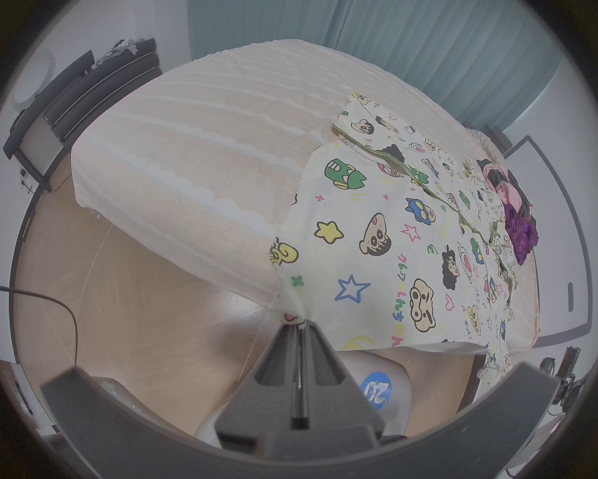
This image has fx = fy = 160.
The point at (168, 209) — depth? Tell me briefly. 14.3 centimetres, roughly.
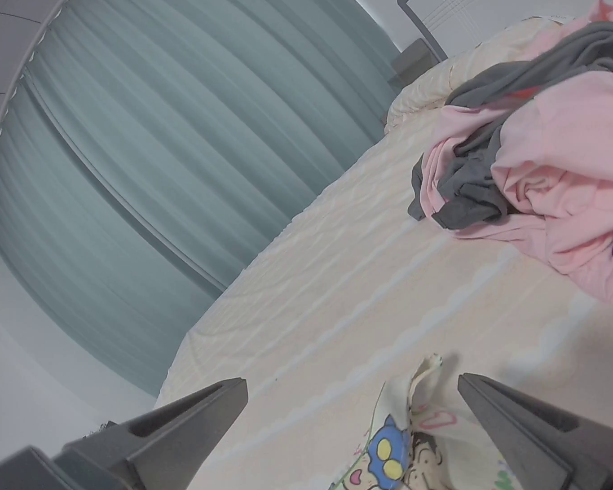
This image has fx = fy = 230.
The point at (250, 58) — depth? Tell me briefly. 102.7 centimetres, roughly.
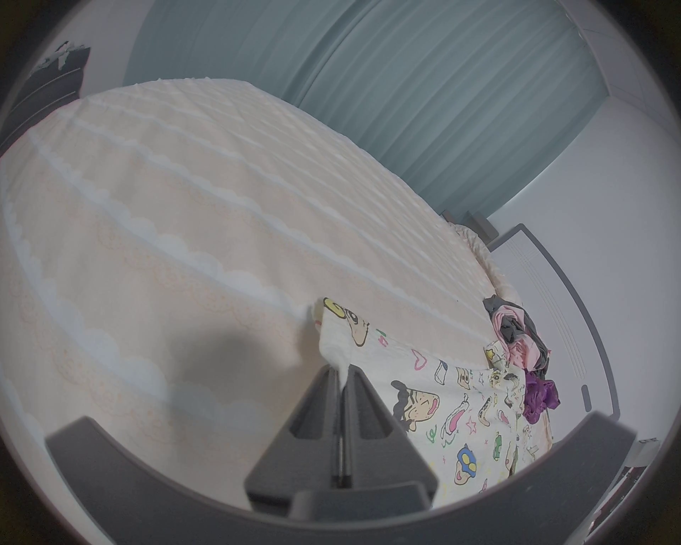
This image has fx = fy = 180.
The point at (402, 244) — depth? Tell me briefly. 32.9 centimetres, roughly.
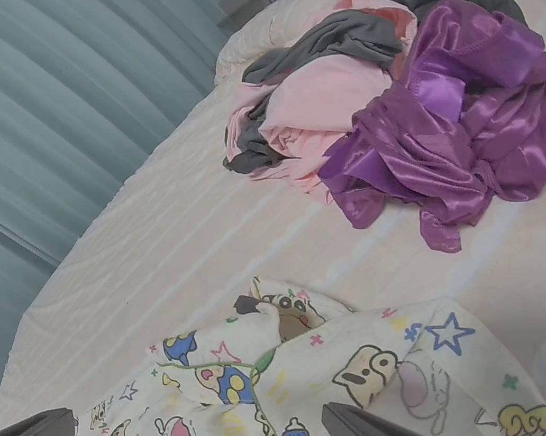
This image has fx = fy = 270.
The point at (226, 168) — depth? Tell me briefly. 48.7 centimetres, roughly.
